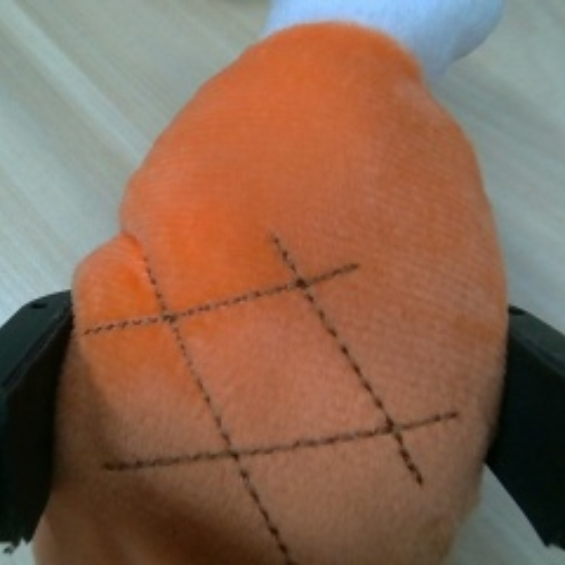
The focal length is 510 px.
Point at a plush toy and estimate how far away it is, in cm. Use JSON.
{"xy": [281, 394], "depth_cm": 6.2}
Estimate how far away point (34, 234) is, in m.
0.16
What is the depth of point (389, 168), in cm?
6.6
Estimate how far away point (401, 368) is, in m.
0.06
